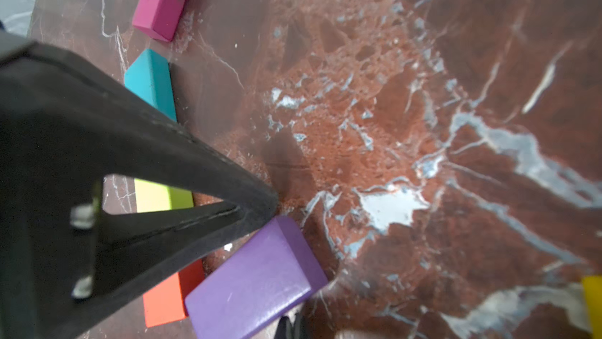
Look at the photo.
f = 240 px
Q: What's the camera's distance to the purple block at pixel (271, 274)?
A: 0.089 m
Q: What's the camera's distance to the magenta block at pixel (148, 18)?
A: 0.155 m
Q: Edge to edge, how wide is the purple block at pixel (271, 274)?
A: 0.028 m
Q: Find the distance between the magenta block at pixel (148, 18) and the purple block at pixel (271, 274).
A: 0.168 m
